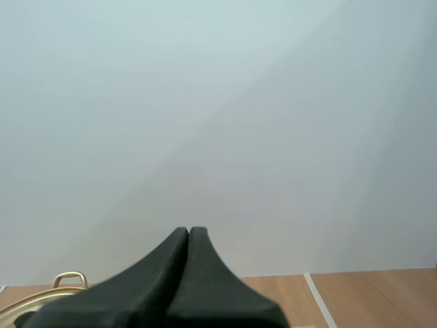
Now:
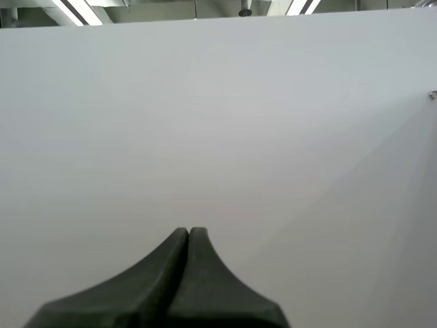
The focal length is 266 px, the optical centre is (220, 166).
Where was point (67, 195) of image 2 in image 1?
[50, 15]
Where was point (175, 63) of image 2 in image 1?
out of view
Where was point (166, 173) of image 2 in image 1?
out of view
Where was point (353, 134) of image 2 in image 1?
out of view
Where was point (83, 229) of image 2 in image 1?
[72, 56]
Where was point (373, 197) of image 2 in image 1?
[383, 22]
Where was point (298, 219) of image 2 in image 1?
[299, 46]
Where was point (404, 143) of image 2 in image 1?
out of view
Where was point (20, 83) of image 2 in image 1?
out of view
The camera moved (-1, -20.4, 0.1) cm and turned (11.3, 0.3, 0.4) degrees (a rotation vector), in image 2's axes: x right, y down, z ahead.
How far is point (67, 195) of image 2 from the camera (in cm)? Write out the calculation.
Match in image 1: (50, 15)
Lens distortion: small
Without the rotation = (50, 15) rotated by (-11.3, -0.3, -0.4) degrees = (62, 79)
Parallax in y = 79 - 195 = -116 px
Pixels from centre = 79 - 166 = -87 px
Depth = (focal length · move down - pixels from centre · move ahead) / parallax = (266 · (-20.4) - (-87) · 0.1) / (-116) = (-5426.4 - (-8.7)) / (-116) = -5417.7 / (-116) = 46.7 cm
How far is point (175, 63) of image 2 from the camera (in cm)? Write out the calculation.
Match in image 1: out of view, so can't triangulate
Estimated depth ≈ 44.6 cm
